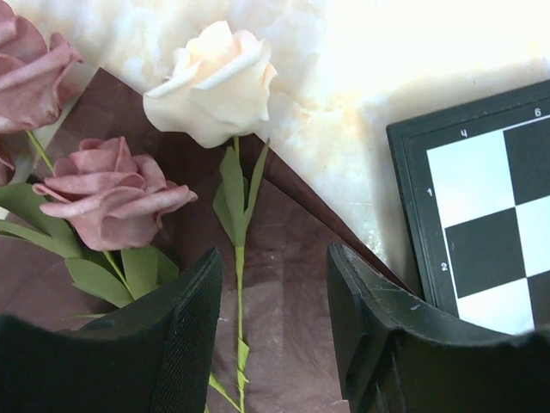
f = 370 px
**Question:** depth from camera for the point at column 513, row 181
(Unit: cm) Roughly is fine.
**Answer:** 16 centimeters

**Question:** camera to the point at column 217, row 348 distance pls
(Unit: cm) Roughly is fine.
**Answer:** 18 centimeters

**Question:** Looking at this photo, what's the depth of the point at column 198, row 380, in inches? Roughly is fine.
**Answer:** 4 inches

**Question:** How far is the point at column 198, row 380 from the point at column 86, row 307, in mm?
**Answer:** 92 millimeters

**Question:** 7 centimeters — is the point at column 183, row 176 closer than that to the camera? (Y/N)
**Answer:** N

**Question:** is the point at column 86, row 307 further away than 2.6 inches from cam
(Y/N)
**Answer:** Y

